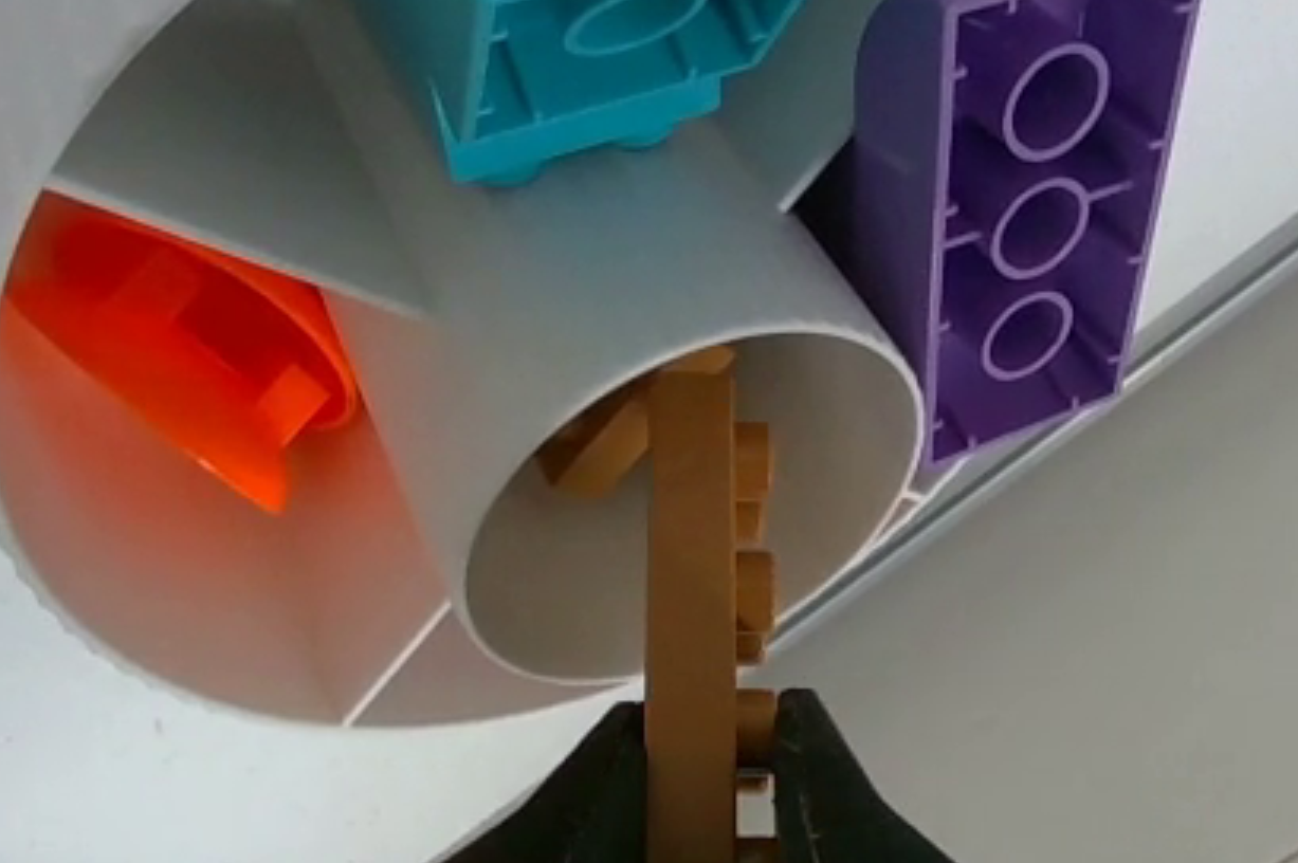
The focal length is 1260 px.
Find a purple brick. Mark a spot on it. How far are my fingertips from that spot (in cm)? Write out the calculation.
Where the fingertips would meet: at (718, 720), depth ≈ 14.9 cm
Purple brick: at (1020, 80), depth ≈ 13.1 cm
Ahead = object depth - fingertip depth = 13.1 - 14.9 = -1.8 cm
Right of the fingertips ≈ 3.2 cm
Down from the fingertips ≈ -6.9 cm
Straight-line distance = √(ahead² + right² + down²) = √((-1.8)² + 3.2² + (-6.9)²) = 7.8 cm
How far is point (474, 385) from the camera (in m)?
0.137
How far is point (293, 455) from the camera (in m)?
0.201
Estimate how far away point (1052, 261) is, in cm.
15.3
